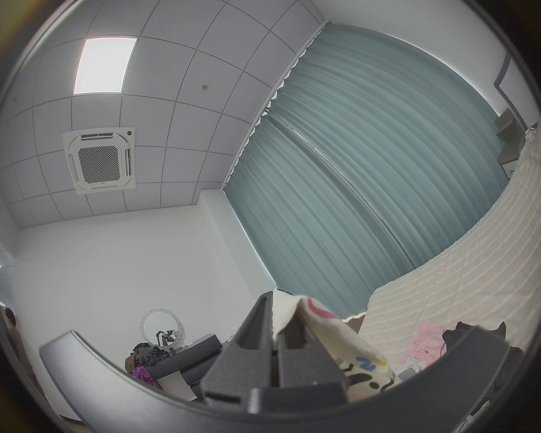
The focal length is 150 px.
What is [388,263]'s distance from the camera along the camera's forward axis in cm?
111.0

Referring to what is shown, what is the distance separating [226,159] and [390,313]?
2.717 m

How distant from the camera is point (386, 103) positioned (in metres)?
0.902

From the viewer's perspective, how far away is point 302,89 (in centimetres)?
143.3

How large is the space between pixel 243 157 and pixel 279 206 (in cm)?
107.8

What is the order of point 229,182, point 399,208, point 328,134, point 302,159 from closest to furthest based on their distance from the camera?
point 399,208 → point 328,134 → point 302,159 → point 229,182

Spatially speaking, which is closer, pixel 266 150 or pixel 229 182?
pixel 266 150

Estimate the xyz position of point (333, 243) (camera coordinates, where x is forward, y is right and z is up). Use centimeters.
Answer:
(149.7, 68.4, -29.8)

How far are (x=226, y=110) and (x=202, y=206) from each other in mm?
1651

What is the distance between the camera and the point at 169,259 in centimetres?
184.5

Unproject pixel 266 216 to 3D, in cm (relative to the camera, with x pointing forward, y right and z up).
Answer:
(212.7, -5.6, -0.7)

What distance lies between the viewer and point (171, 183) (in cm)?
203.5

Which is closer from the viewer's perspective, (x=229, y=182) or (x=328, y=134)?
(x=328, y=134)

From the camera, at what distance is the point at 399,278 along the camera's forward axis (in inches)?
32.53

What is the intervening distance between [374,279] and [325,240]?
67.3cm

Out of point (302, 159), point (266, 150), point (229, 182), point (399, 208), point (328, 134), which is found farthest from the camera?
point (229, 182)

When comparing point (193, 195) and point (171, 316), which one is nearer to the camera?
point (171, 316)

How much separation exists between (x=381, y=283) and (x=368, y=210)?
0.754m

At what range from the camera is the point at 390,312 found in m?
0.590

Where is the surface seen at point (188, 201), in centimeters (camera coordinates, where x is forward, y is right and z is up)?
(259.3, -157.4, 29.6)

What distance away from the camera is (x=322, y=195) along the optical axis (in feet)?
4.964

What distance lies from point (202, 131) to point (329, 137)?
1.598 meters

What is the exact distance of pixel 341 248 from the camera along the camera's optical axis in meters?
1.442
